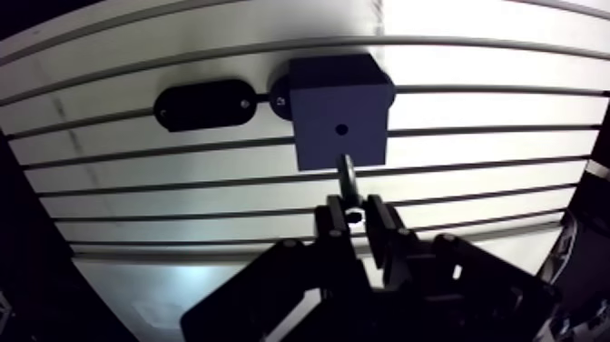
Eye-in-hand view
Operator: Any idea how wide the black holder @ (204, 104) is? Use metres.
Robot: 0.044 m
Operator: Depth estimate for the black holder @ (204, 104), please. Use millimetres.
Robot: 314 mm
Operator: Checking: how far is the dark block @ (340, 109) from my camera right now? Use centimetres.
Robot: 25.6 cm
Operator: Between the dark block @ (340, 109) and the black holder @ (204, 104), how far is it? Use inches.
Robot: 5.2 in
